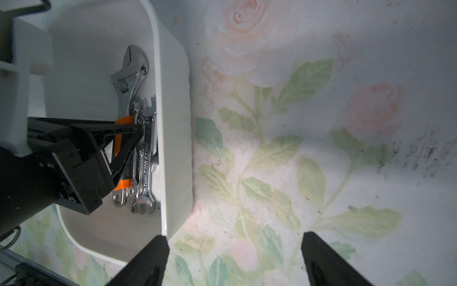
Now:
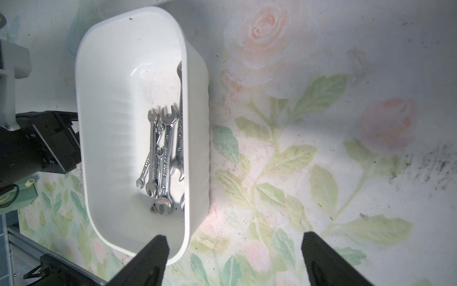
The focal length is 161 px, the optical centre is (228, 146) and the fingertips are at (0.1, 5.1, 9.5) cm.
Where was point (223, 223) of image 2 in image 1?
[208, 222]
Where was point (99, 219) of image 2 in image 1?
[72, 223]
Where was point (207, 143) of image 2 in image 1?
[189, 136]
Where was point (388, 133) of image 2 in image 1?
[375, 120]
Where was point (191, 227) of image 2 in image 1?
[170, 227]
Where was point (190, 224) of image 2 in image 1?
[167, 225]
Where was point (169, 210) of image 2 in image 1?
[151, 210]
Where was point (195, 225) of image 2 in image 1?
[175, 225]
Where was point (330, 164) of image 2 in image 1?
[317, 154]
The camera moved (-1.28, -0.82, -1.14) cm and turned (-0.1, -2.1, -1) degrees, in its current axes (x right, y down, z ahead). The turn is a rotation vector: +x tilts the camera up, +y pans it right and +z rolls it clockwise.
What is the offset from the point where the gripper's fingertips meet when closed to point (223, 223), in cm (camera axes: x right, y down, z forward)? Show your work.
Same point in image 1: (208, 222)
Lens distortion: small
With the camera's turn undone = (208, 222) rotated by (0.1, 2.1, 1) degrees = (213, 221)
Disparity in x = 213 − 223 = -10 px
Pixels from centre = 213 − 228 = -15 px
Depth = (focal length × move right − pixels from centre × move ahead) ÷ disparity = (161 × (-1.28) − (-15) × (-1.14)) ÷ (-10) = (-206.08 − 17.1) ÷ (-10) = -223.18 ÷ (-10) = 22.3 cm
Right of the camera ≈ -0.7 cm
Down from the camera ≈ 10.0 cm
Offset = (right, down, depth) − fingertips = (-0.7, 10.0, 22.3) − (0.1, 5.1, 9.5) = (-0.8, 4.9, 12.8) cm
Between the fingers? no
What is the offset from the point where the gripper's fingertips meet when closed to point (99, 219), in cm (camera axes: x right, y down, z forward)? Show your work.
Same point in image 1: (72, 223)
Lens distortion: small
With the camera's turn undone = (72, 223) rotated by (0.1, 2.1, 1) degrees = (82, 217)
Disparity in x = 82 − 99 = -17 px
Pixels from centre = 82 − 228 = -146 px
Depth = (focal length × move right − pixels from centre × move ahead) ÷ disparity = (161 × (-1.28) − (-146) × (-1.14)) ÷ (-17) = (-206.08 − 166.44) ÷ (-17) = -372.52 ÷ (-17) = 21.9 cm
Right of the camera ≈ -17.8 cm
Down from the camera ≈ 9.3 cm
Offset = (right, down, depth) − fingertips = (-17.8, 9.3, 21.9) − (0.1, 5.1, 9.5) = (-17.9, 4.2, 12.4) cm
Between the fingers? no
